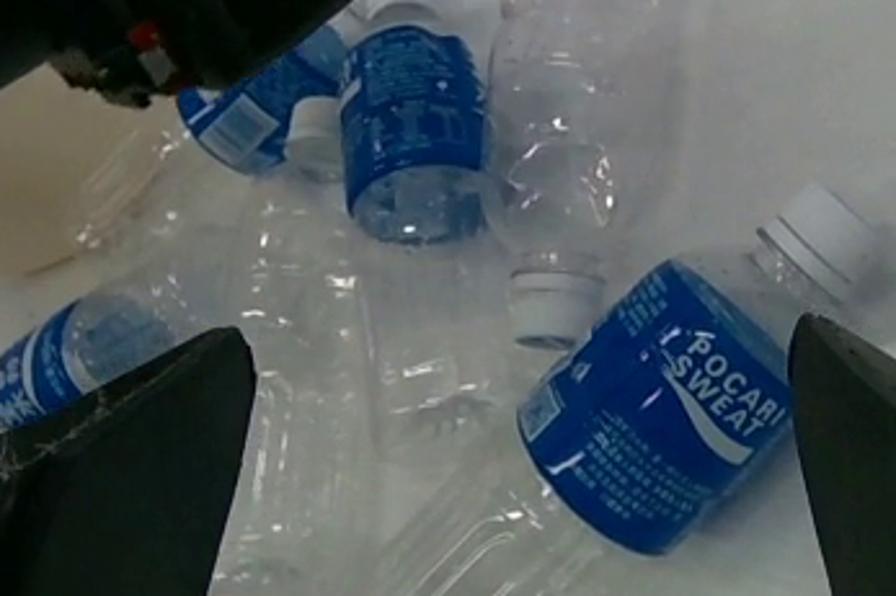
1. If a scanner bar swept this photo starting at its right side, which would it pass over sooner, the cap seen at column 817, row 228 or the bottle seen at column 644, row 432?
The cap.
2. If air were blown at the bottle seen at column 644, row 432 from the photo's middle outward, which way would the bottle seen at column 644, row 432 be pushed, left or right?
Right.
